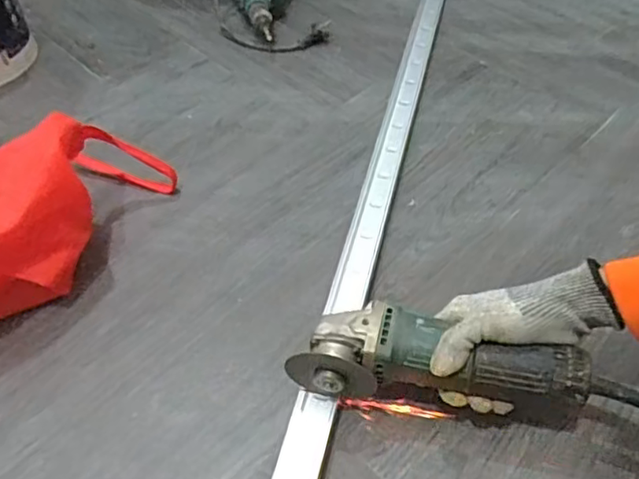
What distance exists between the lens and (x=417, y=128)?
862 mm

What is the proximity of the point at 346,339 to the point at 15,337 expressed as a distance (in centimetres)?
36.0

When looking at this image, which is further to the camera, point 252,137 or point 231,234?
point 252,137

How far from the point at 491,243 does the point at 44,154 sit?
0.511 m

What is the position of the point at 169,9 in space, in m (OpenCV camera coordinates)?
(-0.266, -0.409, 1.060)

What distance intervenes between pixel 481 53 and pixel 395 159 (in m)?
0.316

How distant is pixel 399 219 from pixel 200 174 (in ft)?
0.897

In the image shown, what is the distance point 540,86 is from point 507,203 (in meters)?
0.267

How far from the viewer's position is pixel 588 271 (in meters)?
0.511

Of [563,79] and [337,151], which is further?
[563,79]

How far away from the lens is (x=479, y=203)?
0.779 meters

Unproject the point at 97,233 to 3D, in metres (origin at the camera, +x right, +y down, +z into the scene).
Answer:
(-0.269, -0.009, 0.743)

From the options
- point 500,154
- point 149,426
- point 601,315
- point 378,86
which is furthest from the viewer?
point 378,86

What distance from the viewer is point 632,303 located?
1.597 feet

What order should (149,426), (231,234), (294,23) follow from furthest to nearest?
1. (294,23)
2. (231,234)
3. (149,426)

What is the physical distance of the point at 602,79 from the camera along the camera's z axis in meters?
0.938

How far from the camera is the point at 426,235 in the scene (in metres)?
0.744

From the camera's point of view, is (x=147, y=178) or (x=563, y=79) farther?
(x=563, y=79)

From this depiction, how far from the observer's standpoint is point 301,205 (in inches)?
30.34

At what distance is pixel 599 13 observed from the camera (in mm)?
1060

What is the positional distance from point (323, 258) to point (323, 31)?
1.485 ft

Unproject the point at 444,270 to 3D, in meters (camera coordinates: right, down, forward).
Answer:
(0.150, 0.036, 0.715)

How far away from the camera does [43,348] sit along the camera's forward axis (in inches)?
25.18
